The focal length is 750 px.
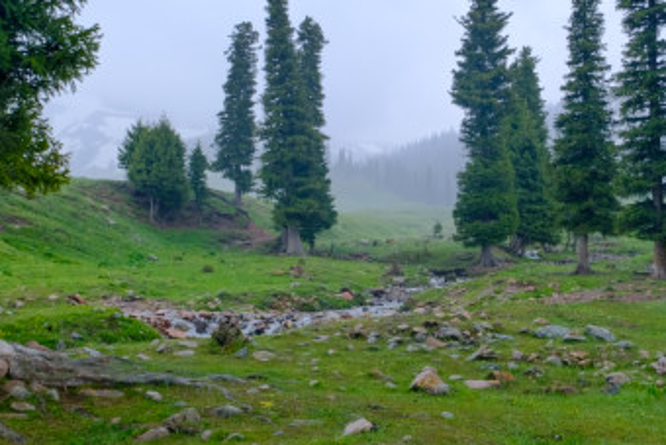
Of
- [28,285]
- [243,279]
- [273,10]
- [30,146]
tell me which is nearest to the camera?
[30,146]

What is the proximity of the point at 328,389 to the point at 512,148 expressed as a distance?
138ft

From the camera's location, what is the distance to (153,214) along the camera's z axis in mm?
65879

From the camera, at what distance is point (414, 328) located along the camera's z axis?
1780 cm

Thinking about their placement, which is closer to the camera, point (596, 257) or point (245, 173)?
point (596, 257)

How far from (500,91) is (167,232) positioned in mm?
29660

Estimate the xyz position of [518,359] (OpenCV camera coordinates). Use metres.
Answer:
(3.58, 2.60, 14.38)

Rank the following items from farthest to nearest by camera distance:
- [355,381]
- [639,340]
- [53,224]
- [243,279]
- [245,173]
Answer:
[245,173]
[53,224]
[243,279]
[639,340]
[355,381]

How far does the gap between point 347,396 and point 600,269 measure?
1269 inches

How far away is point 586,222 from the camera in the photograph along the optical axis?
36.3 metres

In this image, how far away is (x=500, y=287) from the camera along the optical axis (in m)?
31.9

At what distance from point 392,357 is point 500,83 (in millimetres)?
40102

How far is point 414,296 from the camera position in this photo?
1337 inches

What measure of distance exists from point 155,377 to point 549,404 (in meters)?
5.93

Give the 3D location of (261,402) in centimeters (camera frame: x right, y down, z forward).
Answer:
(-98, 252, 1091)

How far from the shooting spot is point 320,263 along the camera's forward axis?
155 feet

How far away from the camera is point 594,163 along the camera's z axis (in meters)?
36.2

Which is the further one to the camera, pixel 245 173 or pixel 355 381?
pixel 245 173

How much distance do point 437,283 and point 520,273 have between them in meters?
5.85

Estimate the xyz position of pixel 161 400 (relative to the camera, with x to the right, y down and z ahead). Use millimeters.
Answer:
(-2374, 2473, 10936)

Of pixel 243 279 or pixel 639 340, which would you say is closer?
pixel 639 340

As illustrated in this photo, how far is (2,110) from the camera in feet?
35.9

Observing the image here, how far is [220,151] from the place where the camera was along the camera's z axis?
236 ft
